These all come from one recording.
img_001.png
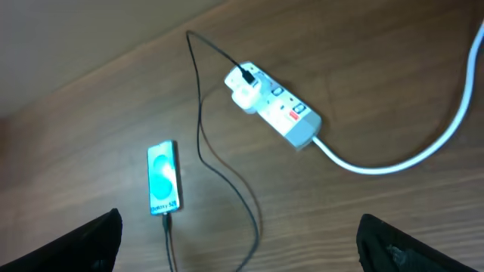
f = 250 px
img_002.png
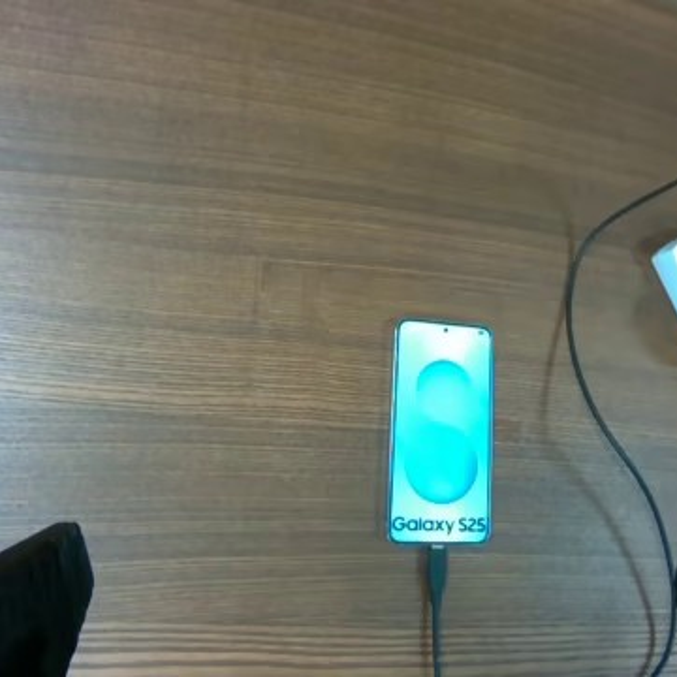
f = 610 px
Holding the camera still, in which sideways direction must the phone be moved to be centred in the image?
left
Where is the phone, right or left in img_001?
left
